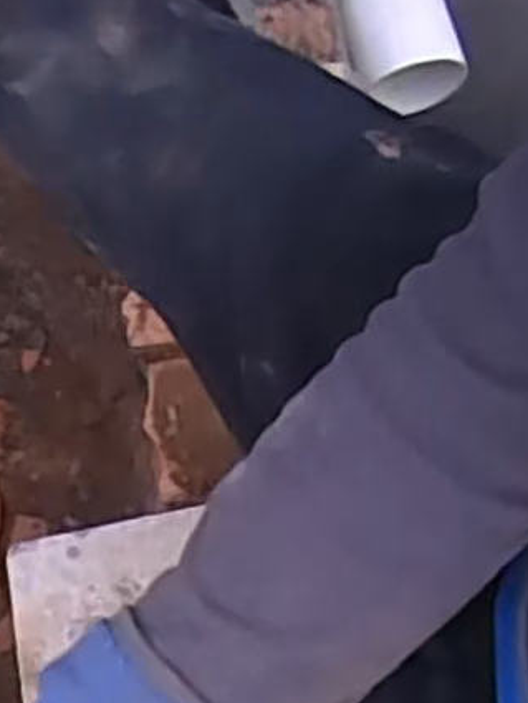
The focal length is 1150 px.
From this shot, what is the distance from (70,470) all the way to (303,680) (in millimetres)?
693

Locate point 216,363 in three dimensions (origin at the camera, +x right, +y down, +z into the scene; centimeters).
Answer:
(-2.0, 0.5, 49.1)

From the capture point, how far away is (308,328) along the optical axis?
1.603 ft

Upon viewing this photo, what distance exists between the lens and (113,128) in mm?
482

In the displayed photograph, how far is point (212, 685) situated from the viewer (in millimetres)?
372

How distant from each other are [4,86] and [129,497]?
61.4 centimetres

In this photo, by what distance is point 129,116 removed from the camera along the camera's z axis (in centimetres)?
48.0

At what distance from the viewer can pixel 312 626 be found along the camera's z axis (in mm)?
367

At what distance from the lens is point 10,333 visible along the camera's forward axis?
1.088 m

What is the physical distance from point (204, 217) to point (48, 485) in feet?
1.984

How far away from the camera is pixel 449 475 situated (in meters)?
0.357

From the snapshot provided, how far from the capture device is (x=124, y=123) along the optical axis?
480 millimetres

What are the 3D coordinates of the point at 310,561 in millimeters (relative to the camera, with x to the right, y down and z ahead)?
(15, 66, 366)

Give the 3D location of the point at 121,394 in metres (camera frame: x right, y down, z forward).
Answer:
(-0.133, 0.040, 1.089)

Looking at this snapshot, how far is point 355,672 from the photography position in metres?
0.382

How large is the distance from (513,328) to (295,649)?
0.124 m
